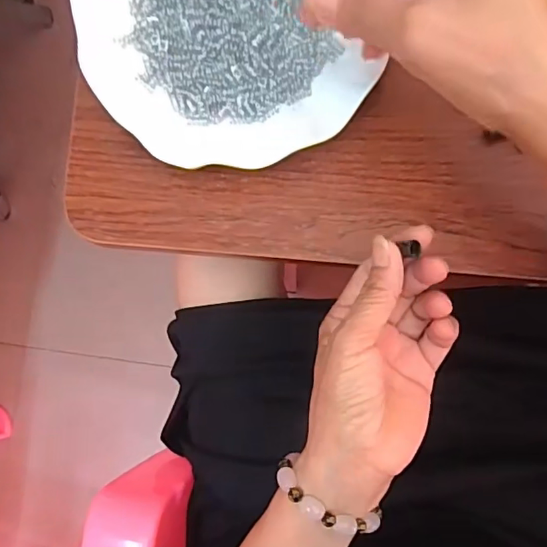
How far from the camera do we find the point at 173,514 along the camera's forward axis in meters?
0.356

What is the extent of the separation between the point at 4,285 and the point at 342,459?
2.559 feet

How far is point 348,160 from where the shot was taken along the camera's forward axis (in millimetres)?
330

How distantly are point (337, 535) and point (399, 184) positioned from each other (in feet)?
0.689

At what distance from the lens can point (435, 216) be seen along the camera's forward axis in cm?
31.8

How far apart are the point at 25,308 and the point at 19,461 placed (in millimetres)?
248

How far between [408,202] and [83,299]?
705 millimetres

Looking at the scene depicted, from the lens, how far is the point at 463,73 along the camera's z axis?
22.0 centimetres

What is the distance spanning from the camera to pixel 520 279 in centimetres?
30.5

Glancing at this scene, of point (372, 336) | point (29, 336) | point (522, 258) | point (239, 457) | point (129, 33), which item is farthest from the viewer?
point (29, 336)

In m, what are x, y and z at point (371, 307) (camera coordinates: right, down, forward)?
(0.051, 0.019, 0.260)

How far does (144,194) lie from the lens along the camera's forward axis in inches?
13.33

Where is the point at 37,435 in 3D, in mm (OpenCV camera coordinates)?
(-384, 272, 840)

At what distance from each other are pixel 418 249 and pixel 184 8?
0.209m

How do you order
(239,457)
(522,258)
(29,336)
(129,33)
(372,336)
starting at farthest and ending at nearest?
1. (29,336)
2. (239,457)
3. (129,33)
4. (522,258)
5. (372,336)

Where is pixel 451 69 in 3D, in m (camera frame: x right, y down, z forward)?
(0.074, -0.081, 0.221)

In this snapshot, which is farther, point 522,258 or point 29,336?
point 29,336

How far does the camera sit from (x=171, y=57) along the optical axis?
0.340 m

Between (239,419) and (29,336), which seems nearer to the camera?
(239,419)

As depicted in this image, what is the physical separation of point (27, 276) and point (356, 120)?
0.710 metres

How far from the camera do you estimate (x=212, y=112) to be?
0.329 meters

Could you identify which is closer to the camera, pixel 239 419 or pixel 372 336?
pixel 372 336

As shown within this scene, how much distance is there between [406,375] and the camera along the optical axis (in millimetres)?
294
